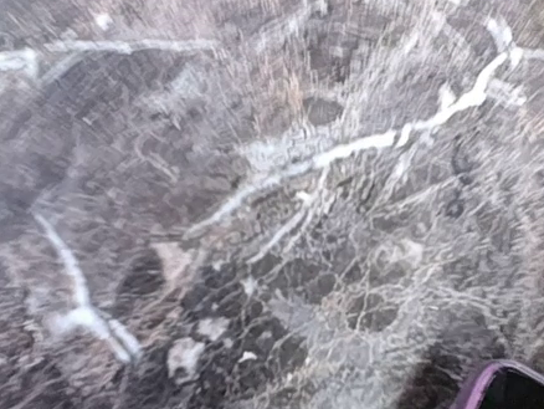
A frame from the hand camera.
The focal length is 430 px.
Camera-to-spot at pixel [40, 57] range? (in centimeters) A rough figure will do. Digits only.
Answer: 18
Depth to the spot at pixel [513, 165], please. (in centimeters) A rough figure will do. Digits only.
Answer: 17
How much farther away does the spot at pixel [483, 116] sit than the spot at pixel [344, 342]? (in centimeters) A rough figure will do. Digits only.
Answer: 3
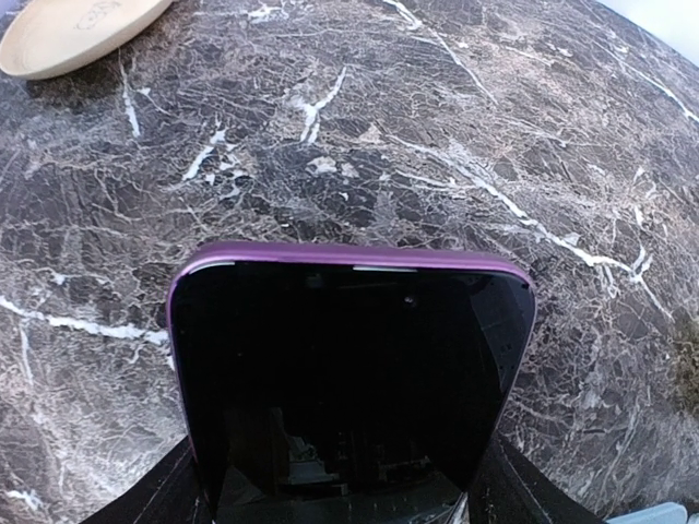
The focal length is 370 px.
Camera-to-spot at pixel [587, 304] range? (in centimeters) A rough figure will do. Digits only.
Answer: 18
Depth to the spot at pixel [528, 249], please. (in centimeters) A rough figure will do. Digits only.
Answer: 19
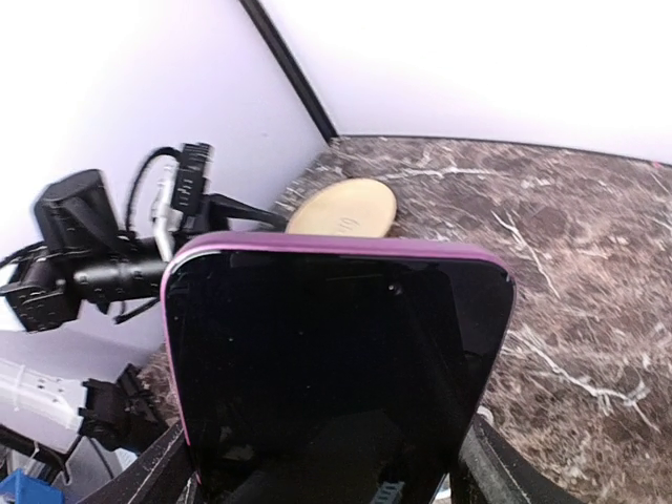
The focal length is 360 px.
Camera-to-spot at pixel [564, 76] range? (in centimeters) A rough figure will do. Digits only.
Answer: 42
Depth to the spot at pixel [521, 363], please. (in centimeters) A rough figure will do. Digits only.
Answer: 34
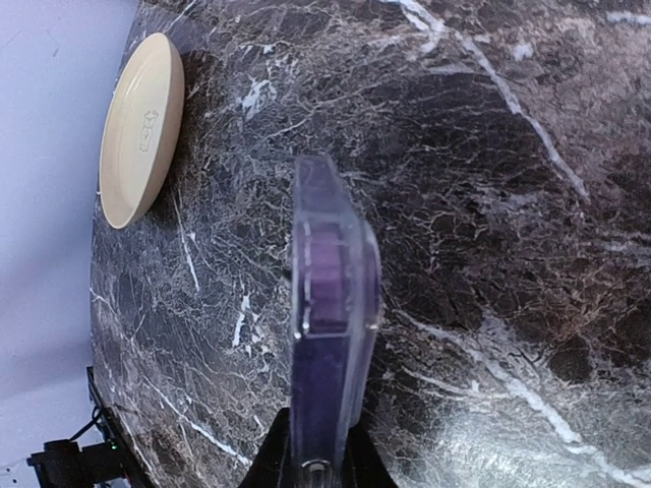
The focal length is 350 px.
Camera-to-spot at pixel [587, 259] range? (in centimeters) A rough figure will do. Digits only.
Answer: 9
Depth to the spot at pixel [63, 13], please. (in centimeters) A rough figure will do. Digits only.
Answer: 39
